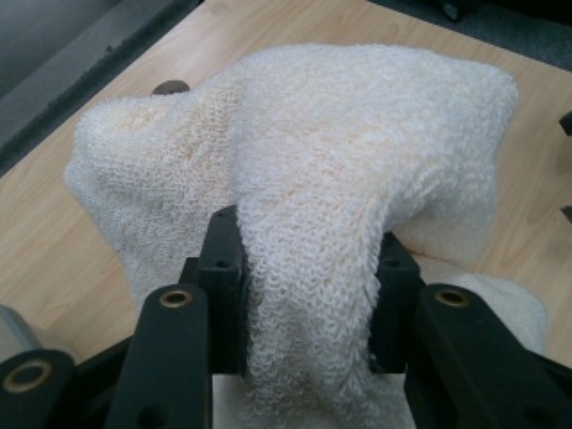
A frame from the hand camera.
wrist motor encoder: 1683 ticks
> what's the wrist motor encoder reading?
1683 ticks
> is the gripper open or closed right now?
it's closed around the fabric between its jaws, though not all the way shut.
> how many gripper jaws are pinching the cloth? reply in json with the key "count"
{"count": 2}
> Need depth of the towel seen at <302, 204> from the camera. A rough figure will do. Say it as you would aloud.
nine centimetres
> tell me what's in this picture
a black gripper is holding a cream terry cloth above a light wood-grain surface.
